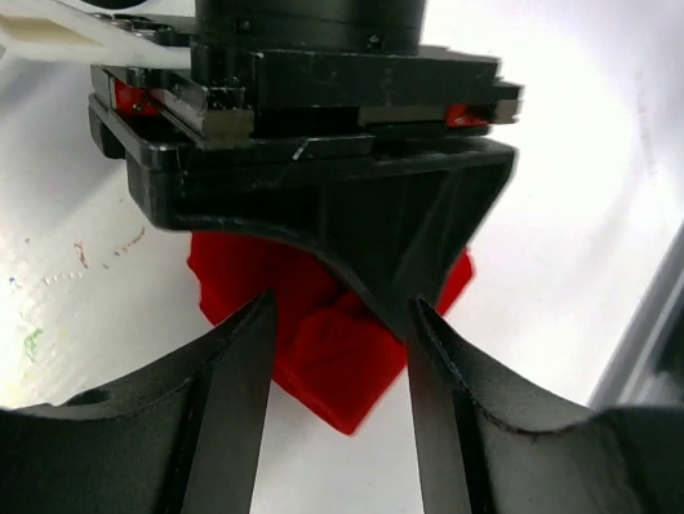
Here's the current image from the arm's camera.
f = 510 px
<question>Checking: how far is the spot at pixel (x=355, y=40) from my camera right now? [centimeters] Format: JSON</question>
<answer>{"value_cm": 10.7}</answer>
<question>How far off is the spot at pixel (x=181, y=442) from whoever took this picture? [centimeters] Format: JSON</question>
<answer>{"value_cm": 7.4}</answer>
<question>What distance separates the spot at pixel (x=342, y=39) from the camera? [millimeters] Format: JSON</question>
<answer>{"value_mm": 105}</answer>
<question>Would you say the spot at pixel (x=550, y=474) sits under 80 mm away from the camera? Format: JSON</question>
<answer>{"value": true}</answer>
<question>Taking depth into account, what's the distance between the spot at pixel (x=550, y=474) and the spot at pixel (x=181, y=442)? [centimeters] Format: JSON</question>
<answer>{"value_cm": 5.2}</answer>
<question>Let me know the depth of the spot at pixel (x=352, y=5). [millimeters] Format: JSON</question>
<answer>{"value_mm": 103}</answer>
